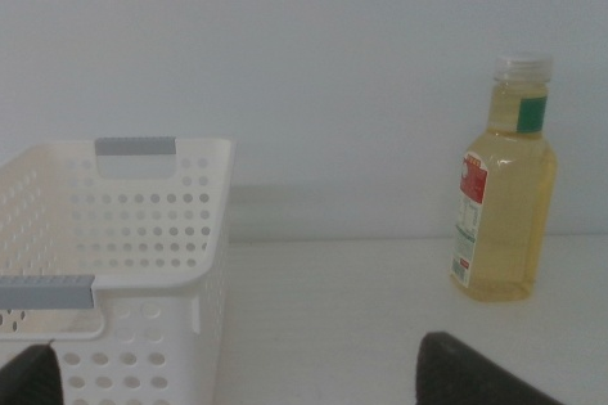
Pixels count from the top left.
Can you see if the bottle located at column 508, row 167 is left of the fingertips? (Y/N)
N.
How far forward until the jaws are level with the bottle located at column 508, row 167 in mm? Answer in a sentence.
The remaining forward travel before the fingers are even with the bottle located at column 508, row 167 is 342 millimetres.
